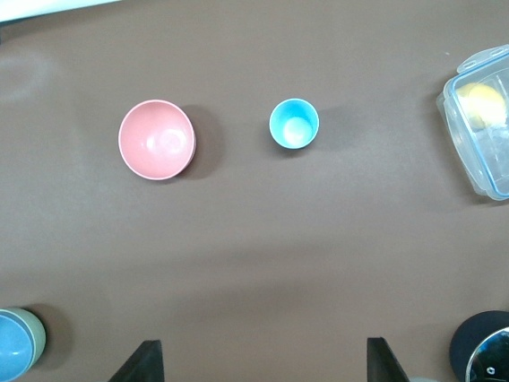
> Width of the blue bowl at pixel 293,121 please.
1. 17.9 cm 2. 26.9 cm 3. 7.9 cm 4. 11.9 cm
3.
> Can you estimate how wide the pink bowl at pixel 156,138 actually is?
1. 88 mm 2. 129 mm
2.
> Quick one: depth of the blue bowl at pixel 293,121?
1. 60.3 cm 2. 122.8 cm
1.
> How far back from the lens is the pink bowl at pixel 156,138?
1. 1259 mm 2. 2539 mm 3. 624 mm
3.
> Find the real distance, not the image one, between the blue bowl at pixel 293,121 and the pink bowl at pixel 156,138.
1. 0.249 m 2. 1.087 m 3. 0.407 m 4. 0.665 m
1.
